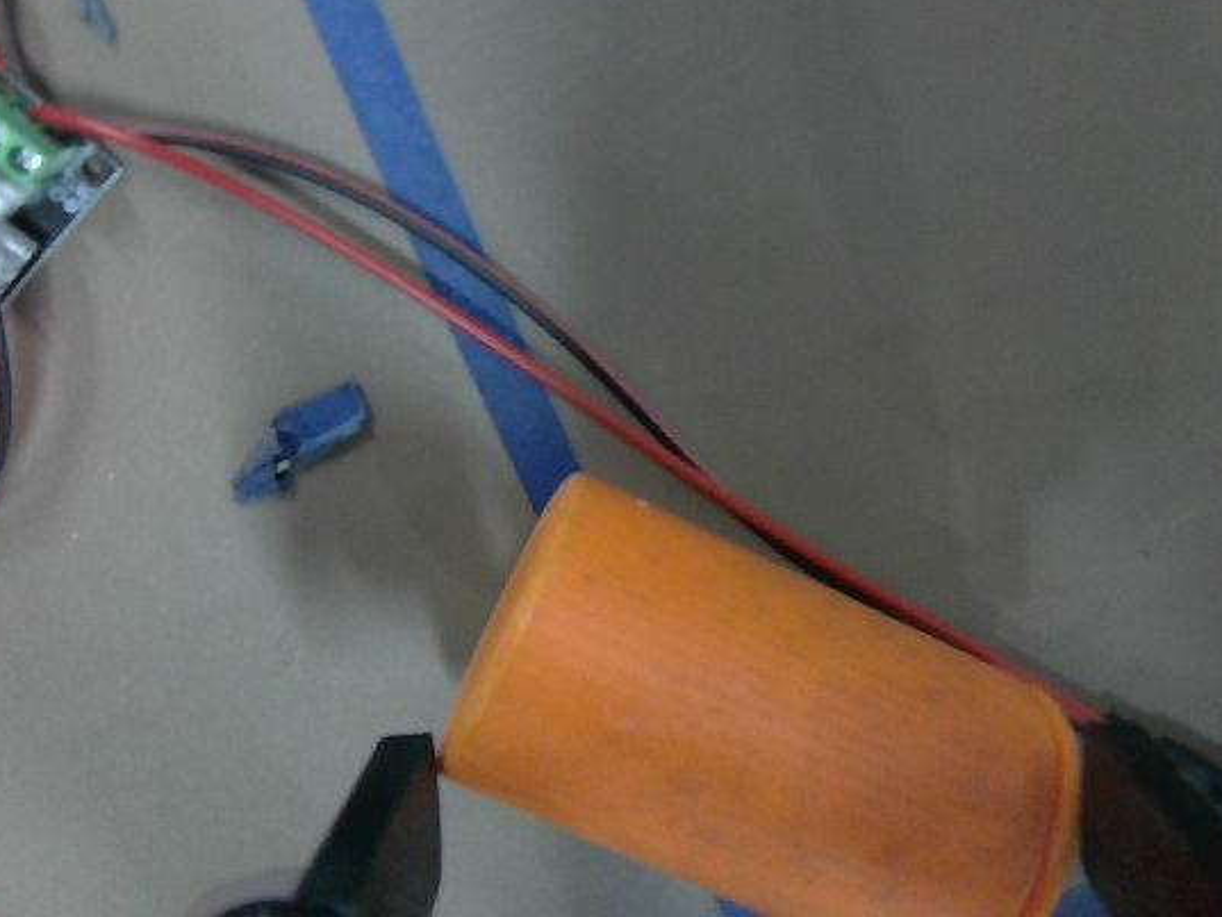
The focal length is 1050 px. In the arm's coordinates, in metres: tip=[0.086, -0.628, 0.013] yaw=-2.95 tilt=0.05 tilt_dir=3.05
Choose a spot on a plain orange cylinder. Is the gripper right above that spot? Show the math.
Plain orange cylinder: pixel (674, 699)
Spot straight below the gripper: (750, 753)
Gap right in the picture: about -0.012 m
Gap up in the picture: about 0.023 m
Picture right, in the arm's axes = (cos(yaw), sin(yaw)) = (cos(-2.95), sin(-2.95)) = (-0.982, -0.190)
Picture up, in the arm's axes = (-sin(yaw), cos(yaw)) = (0.190, -0.982)
Move = gap right * picture right + gap up * picture up = -0.012 * (-0.982, -0.190) + 0.023 * (0.190, -0.982) = (0.016, -0.020) m
Goal = tip + move = (0.086, -0.628) + (0.016, -0.020) = (0.102, -0.648) m
Distance to move = sqrt(0.016^2 + (-0.020)^2) = 0.026 m
Lined up (within 0.02 m)? 0.026 >= 0.02, so no
